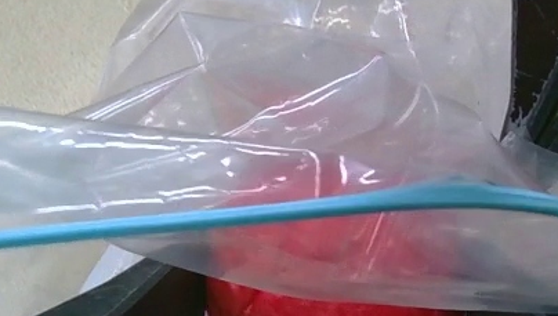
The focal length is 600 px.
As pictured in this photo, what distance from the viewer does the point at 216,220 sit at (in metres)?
0.10

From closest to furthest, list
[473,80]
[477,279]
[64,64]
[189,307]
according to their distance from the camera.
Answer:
1. [477,279]
2. [189,307]
3. [473,80]
4. [64,64]

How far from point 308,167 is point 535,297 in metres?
0.05

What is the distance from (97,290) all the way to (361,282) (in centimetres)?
4.7

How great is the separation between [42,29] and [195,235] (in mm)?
166

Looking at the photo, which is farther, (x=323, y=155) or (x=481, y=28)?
(x=481, y=28)

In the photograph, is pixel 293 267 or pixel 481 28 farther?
pixel 481 28

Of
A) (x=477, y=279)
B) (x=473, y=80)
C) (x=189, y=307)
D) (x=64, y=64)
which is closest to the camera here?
(x=477, y=279)

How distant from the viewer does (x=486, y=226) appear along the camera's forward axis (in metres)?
0.10

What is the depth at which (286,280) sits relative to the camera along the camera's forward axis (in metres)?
0.10

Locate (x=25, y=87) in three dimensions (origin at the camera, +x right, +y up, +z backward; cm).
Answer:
(-9.1, 2.6, -23.2)

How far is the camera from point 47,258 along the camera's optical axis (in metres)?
0.20

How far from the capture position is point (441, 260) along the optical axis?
9.7 centimetres

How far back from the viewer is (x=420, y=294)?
9.8cm

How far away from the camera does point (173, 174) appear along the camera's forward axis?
0.386 feet

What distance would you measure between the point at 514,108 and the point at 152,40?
5.84 inches

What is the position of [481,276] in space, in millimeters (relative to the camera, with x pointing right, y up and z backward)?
(34, -20, -97)

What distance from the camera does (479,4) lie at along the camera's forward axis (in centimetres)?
23.5

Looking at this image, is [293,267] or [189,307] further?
[189,307]

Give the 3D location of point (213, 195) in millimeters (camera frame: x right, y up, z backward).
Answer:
(-12, -7, -113)

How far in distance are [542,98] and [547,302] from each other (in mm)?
39

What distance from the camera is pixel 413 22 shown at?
0.23m

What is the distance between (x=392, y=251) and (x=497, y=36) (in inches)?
6.20
